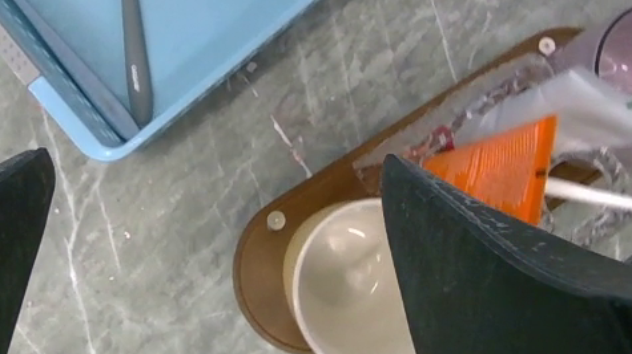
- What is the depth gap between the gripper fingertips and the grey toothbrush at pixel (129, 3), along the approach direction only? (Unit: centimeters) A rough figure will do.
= 22
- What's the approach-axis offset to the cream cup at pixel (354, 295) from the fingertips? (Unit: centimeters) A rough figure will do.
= 5
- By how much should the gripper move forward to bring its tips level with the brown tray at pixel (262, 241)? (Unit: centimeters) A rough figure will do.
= 8
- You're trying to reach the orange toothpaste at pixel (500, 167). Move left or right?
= right
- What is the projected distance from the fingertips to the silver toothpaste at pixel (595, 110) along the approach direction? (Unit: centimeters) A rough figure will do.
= 6
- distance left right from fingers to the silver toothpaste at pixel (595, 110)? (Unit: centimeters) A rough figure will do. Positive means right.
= 15
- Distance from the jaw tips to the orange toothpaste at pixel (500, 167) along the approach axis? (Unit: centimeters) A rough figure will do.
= 5
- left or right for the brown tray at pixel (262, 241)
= right
